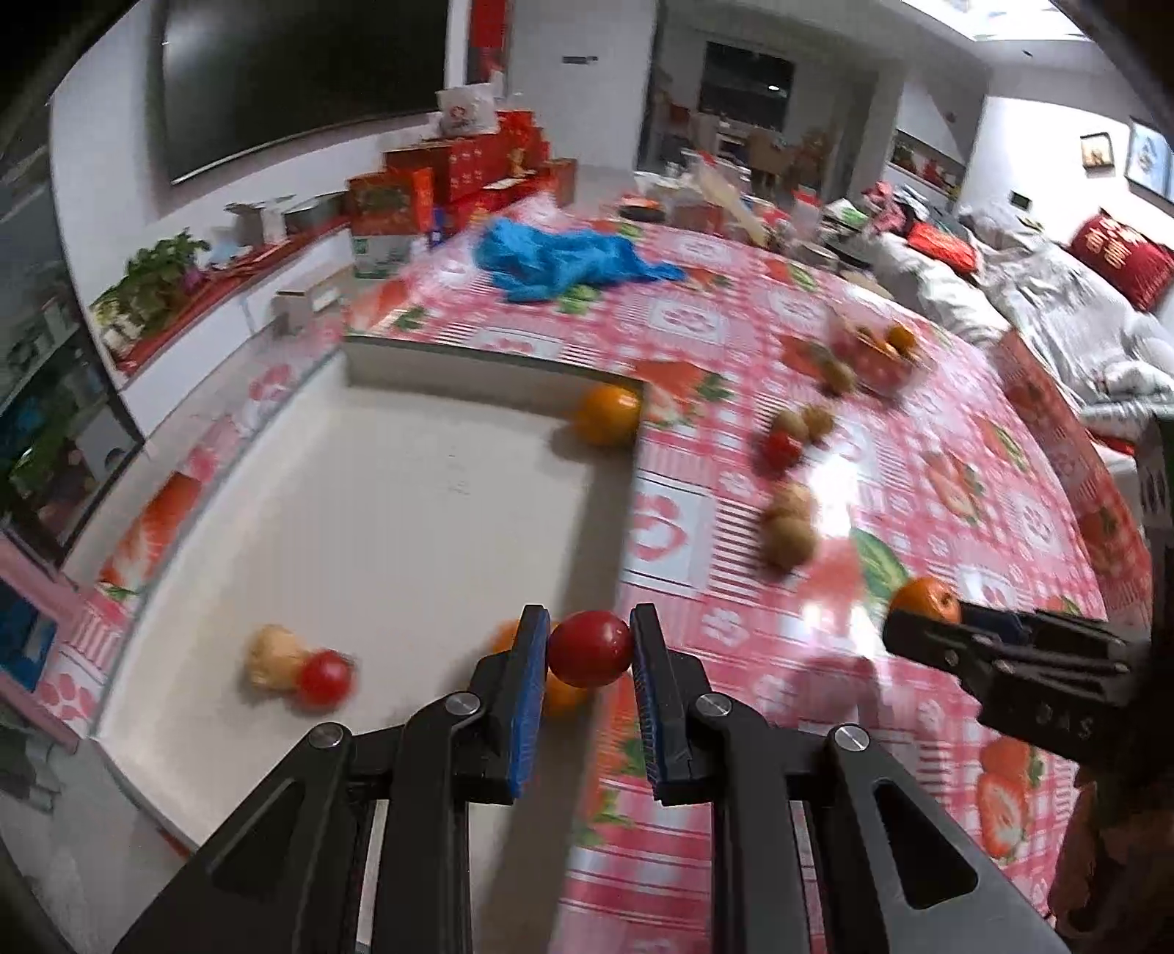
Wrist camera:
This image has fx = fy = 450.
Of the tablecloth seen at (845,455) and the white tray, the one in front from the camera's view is the white tray.
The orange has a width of 1.3 in.
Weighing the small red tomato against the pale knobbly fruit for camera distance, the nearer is the small red tomato.
